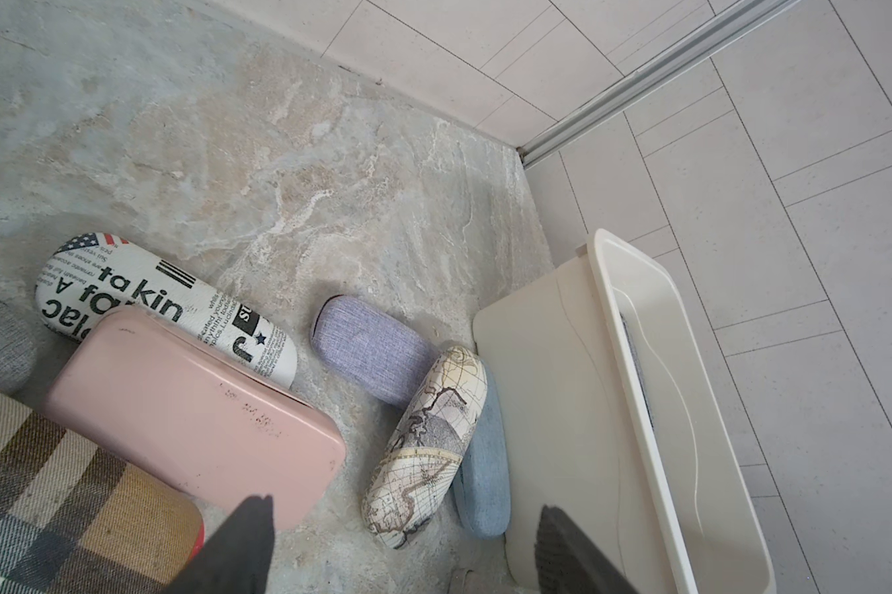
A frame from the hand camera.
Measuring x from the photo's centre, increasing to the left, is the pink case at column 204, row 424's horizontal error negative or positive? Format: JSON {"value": "positive"}
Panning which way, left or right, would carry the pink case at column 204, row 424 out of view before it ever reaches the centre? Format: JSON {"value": "right"}
